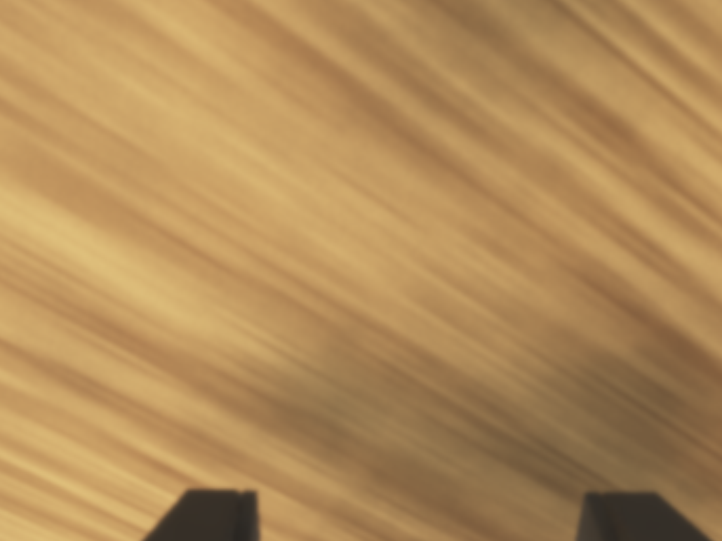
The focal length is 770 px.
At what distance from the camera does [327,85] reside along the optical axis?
0.13m

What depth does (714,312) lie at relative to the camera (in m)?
0.15

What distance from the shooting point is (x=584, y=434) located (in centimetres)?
16.9

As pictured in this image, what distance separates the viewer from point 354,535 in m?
0.18

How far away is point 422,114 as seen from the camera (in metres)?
0.13

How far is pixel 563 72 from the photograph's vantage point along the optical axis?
13.1cm

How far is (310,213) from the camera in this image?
0.14 meters

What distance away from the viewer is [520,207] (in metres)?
0.14
